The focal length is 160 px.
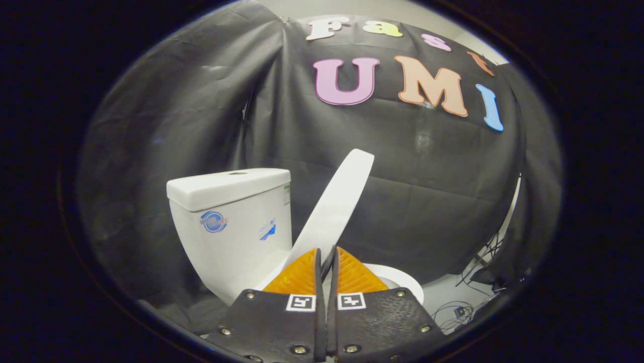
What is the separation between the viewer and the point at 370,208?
70.7cm

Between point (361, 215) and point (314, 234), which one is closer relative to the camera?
point (314, 234)

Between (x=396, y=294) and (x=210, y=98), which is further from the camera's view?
(x=210, y=98)

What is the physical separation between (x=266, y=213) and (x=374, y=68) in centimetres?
85.2

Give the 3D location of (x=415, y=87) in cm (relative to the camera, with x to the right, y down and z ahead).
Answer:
(41.3, -53.5, 54.2)

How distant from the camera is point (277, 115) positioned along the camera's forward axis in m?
0.736

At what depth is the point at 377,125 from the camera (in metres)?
0.647

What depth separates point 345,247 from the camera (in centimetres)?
77.4

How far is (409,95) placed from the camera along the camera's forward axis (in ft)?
1.855

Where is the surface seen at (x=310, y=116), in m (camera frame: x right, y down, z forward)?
(-0.078, -0.400, 0.730)

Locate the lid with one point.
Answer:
[336, 202]

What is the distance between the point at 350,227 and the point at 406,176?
0.367 meters

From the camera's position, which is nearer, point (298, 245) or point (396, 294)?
point (396, 294)

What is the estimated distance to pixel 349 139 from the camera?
27.33 inches

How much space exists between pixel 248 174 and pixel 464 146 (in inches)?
33.59

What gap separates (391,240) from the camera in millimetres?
699

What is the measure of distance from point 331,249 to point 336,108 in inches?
29.04

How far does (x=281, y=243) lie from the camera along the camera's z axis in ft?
1.603
